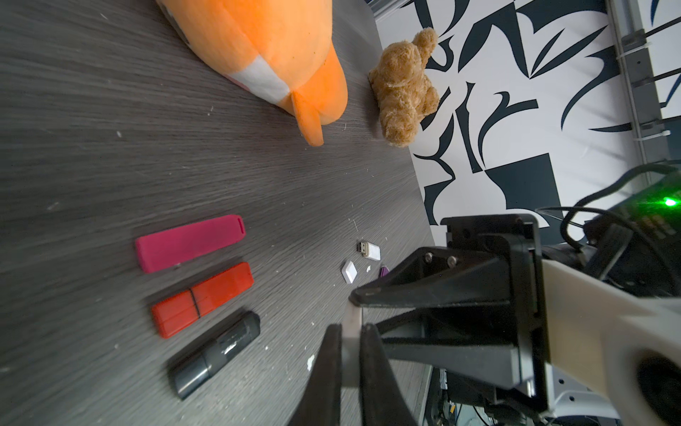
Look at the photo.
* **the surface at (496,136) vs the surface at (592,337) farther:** The surface at (496,136).
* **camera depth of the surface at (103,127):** 11.9 cm.
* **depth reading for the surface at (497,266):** 12.2 cm.
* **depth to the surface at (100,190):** 11.4 cm.
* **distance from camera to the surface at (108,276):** 11.0 cm.
